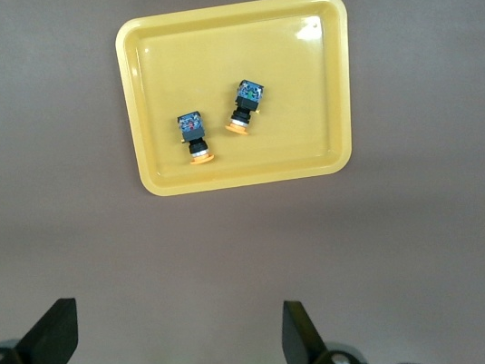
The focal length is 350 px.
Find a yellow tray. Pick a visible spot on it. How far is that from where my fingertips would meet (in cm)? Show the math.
Where the fingertips would meet: at (183, 309), depth ≈ 16.4 cm
Yellow tray: at (184, 61), depth ≈ 53.3 cm
Forward = object depth - fingertip depth = 53.3 - 16.4 = 36.9 cm
Right of the fingertips ≈ -2.2 cm
Down from the fingertips ≈ -24.2 cm
Distance = sqrt(forward^2 + right^2 + down^2) = sqrt(36.9^2 + (-2.2)^2 + (-24.2)^2) = 44.2 cm
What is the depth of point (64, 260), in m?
0.612
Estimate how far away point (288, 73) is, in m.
0.539
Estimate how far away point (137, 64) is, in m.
0.530
